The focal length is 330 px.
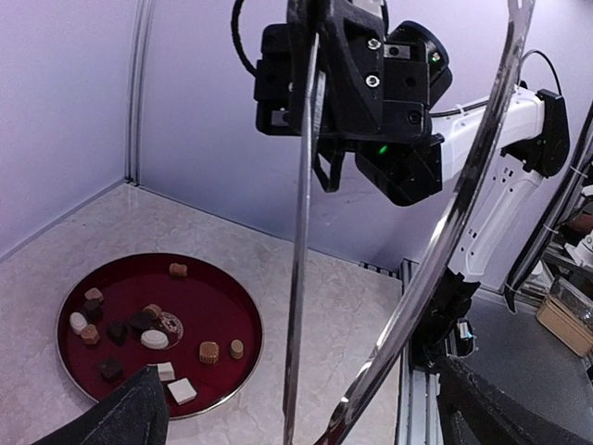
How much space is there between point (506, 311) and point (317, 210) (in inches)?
20.11

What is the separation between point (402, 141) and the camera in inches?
7.00

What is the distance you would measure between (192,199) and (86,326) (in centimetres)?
48.6

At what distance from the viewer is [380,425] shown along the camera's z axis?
0.373 meters

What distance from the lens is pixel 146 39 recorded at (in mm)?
636

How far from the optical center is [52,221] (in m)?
0.563

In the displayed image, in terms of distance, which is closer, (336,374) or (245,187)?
(336,374)

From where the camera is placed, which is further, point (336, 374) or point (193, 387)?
point (336, 374)

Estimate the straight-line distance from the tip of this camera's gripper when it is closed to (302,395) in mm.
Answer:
351

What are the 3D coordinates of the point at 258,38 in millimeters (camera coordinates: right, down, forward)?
(-80, -374, 589)

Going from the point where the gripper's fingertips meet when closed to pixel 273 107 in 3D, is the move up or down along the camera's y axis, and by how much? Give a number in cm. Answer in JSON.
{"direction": "up", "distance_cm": 12.1}

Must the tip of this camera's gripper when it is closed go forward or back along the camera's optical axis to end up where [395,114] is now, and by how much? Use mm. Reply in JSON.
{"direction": "forward", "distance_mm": 73}

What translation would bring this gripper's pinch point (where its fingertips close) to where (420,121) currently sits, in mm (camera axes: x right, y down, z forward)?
(66, -106, 71)

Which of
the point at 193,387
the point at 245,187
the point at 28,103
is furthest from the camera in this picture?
the point at 245,187

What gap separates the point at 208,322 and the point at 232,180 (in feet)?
1.257

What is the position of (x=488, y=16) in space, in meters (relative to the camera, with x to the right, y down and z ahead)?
(0.363, -0.392, 0.459)

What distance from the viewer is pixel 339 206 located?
72.5 centimetres

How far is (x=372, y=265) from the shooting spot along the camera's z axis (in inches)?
28.63

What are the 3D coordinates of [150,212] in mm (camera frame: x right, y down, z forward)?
(-321, -23, 670)

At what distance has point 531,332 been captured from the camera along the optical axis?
0.588 m

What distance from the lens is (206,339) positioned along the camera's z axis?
1.425 ft

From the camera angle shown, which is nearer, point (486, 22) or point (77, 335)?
point (77, 335)

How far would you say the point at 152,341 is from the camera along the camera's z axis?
1.285ft

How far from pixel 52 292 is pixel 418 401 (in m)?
0.591

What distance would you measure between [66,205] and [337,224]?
62.3 centimetres

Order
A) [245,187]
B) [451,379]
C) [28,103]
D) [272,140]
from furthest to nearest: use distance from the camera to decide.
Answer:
1. [245,187]
2. [272,140]
3. [28,103]
4. [451,379]

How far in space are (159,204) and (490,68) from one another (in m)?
0.758
